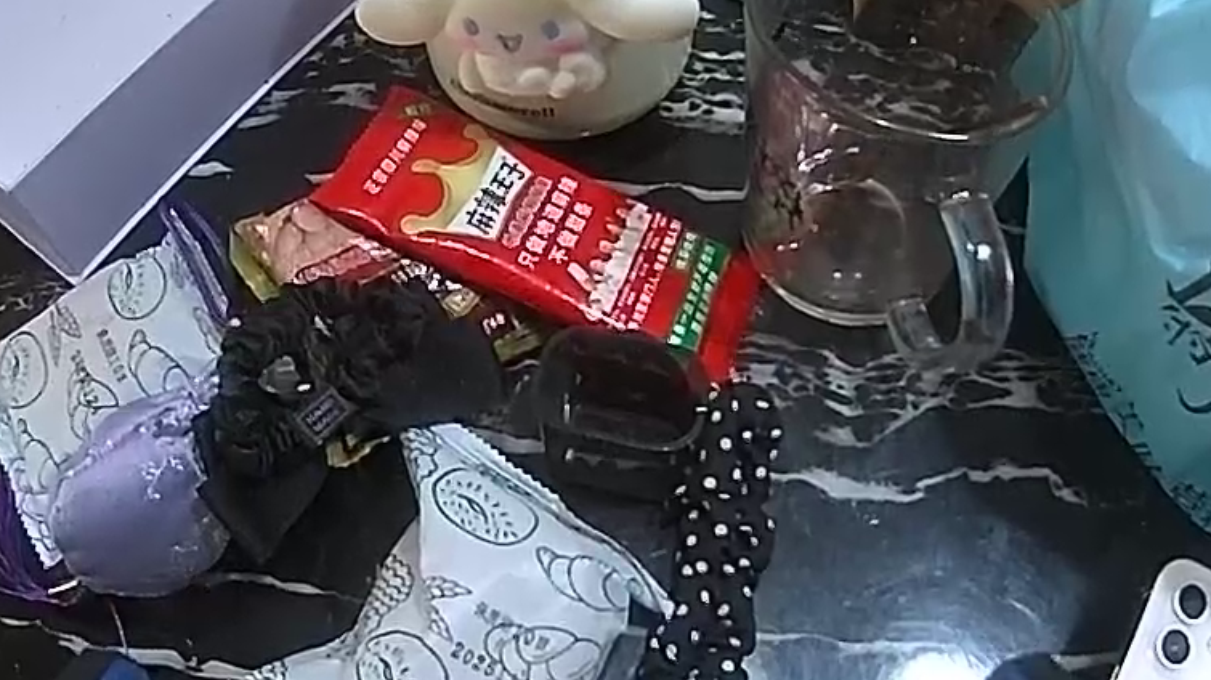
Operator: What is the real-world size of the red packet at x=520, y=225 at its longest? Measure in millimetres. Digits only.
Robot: 140
